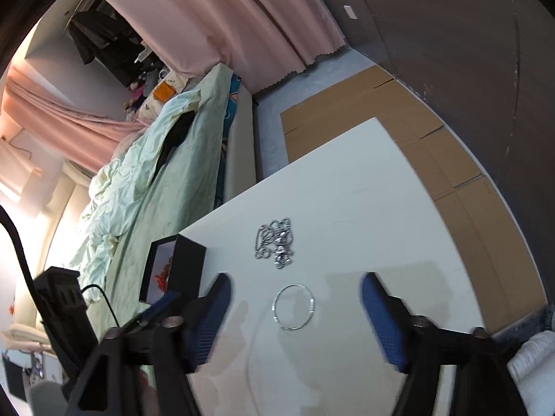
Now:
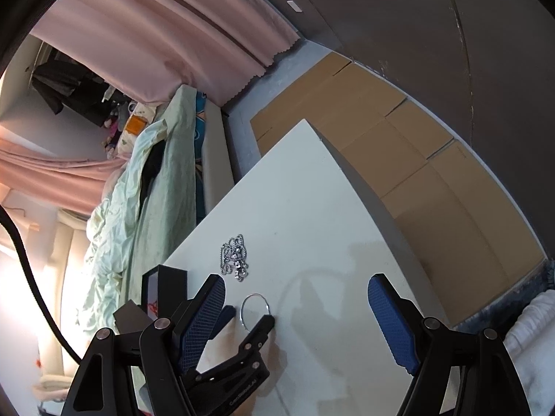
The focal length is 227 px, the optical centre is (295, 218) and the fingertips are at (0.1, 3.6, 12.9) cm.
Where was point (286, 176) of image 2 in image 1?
[351, 170]
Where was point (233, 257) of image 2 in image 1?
[276, 240]
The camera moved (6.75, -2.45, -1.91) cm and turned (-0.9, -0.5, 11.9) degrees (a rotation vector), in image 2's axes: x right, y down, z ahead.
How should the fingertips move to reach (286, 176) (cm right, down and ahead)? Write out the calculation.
In image 1: (351, 170)
Lens distortion: small
With the camera's turn undone = (351, 170) rotated by (0.9, 0.5, -11.9) degrees = (342, 155)
Parallax in x = 342 − 286 = 56 px
Pixels from centre = 342 − 295 = 47 px
Depth = (focal length × move right − pixels from centre × move ahead) / parallax = (227 × 6.75 − 47 × (-1.91)) / 56 = (1532.25 − (-89.77)) / 56 = 1622.02 / 56 = 29.0 cm
Right of the camera = (x − centre x) × depth / focal length = (286 − 295) × 29.0 / 227 = -1.1 cm
Down from the camera = (y − centre y) × depth / focal length = (176 − 218) × 29.0 / 227 = -5.4 cm
Offset = (right, down, depth) − fingertips = (-1.1, -5.4, 29.0) − (0.1, 3.6, 12.9) = (-1.2, -9.0, 16.1) cm
Between the fingers? no
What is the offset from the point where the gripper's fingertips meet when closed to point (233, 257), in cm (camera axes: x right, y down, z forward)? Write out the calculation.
In image 1: (276, 240)
Lens distortion: small
With the camera's turn undone = (276, 240) rotated by (0.9, 0.5, -11.9) degrees = (283, 240)
Parallax in x = 283 − 233 = 50 px
Pixels from centre = 283 − 295 = -12 px
Depth = (focal length × move right − pixels from centre × move ahead) / parallax = (227 × 6.75 − (-12) × (-1.91)) / 50 = (1532.25 − 22.92) / 50 = 1509.33 / 50 = 30.2 cm
Right of the camera ≈ -8.5 cm
Down from the camera ≈ 5.3 cm
Offset = (right, down, depth) − fingertips = (-8.5, 5.3, 30.2) − (0.1, 3.6, 12.9) = (-8.6, 1.7, 17.3) cm
Between the fingers? no
